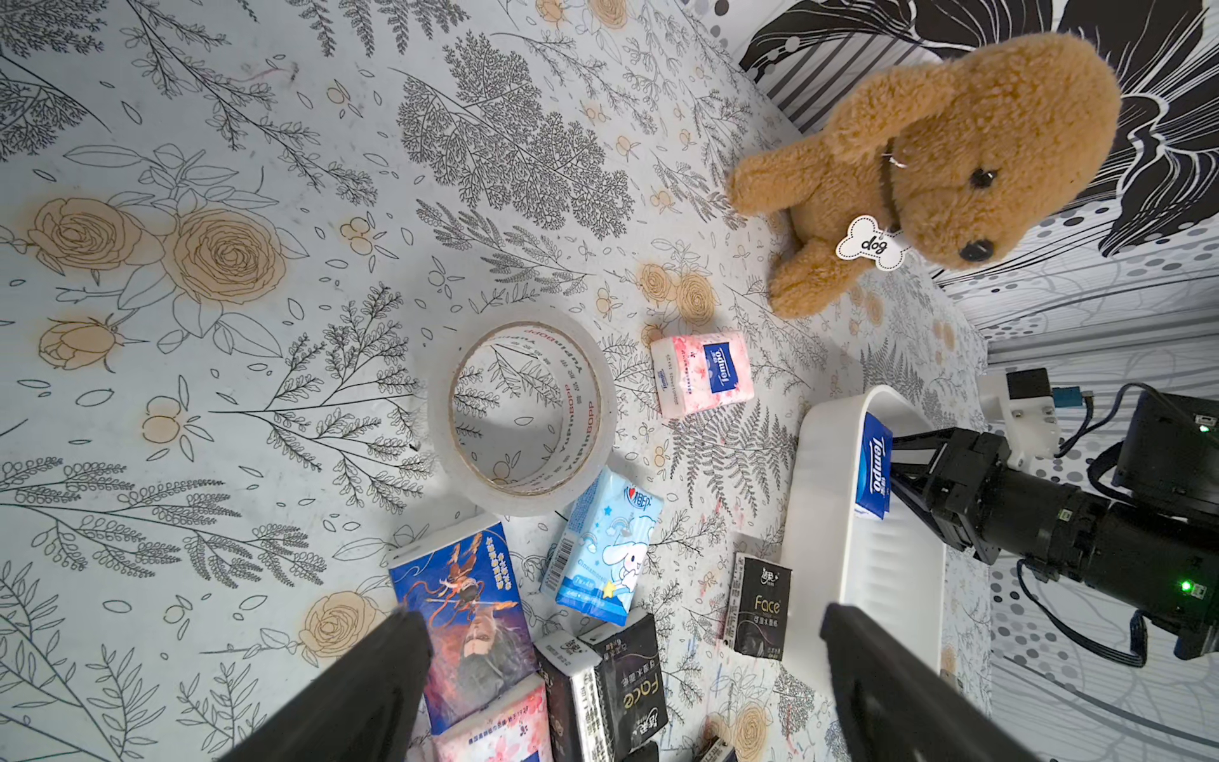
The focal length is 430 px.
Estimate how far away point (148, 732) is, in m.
0.160
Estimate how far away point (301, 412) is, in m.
0.195
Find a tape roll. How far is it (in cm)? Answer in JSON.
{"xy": [521, 408], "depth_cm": 25.4}
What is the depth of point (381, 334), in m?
0.217
